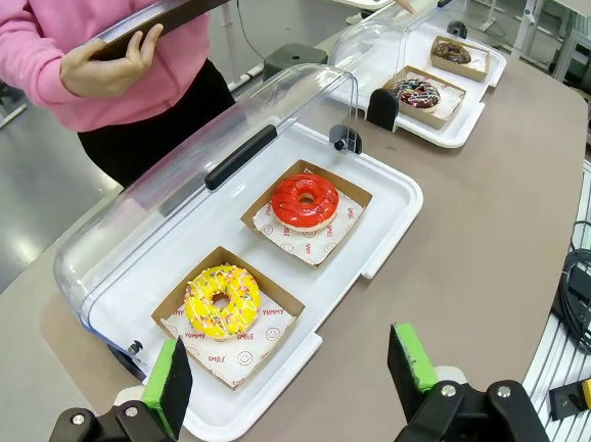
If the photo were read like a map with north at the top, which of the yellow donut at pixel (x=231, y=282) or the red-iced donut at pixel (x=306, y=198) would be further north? the red-iced donut
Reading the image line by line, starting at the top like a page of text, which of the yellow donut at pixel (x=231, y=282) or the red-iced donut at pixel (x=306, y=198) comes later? the yellow donut
